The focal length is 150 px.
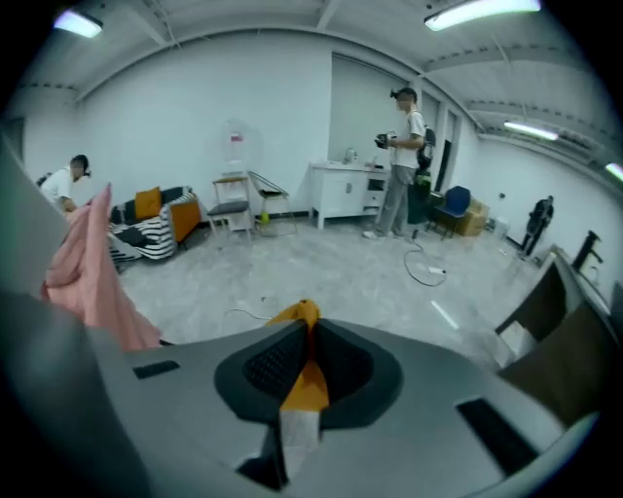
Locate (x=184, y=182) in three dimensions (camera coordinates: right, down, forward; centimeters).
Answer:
(-163.2, -81.9, 143.2)

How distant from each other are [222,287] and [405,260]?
1686 mm

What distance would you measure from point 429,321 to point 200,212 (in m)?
2.710

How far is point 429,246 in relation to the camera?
1.577 metres

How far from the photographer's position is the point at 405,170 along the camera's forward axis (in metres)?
1.245

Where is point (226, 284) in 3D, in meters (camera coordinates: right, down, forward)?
(-0.665, 0.301, 1.025)

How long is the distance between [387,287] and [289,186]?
1.686 metres

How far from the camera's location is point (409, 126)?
3.377ft

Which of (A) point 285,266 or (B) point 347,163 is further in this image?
(B) point 347,163

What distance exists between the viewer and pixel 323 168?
1.493 m

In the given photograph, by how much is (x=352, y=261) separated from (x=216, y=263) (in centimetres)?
128.0

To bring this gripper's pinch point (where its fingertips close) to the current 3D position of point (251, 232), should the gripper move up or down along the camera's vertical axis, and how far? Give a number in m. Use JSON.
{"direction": "up", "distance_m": 0.217}

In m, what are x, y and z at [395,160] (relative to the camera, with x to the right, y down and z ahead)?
(0.870, -0.883, 1.265)

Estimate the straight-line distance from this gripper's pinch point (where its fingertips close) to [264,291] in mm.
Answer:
991

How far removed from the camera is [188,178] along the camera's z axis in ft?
4.681

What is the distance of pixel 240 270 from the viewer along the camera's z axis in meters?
1.166

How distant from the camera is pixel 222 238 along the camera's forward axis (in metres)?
1.602

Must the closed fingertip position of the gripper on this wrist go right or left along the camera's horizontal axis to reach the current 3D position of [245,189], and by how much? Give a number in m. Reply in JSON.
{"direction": "left", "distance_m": 0.718}

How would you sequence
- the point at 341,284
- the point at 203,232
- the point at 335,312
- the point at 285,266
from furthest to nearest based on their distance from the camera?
1. the point at 203,232
2. the point at 285,266
3. the point at 341,284
4. the point at 335,312

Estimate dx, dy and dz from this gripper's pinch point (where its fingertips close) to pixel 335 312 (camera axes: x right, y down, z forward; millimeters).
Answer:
(156, 369, 761)

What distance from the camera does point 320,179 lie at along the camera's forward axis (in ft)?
5.278

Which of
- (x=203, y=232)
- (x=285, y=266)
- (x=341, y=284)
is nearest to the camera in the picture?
(x=341, y=284)

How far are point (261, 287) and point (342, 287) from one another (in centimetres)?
59.9

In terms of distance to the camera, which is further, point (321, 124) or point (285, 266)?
point (321, 124)

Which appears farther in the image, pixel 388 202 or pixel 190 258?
pixel 388 202

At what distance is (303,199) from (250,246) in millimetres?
1037

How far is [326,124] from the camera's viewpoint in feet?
5.198
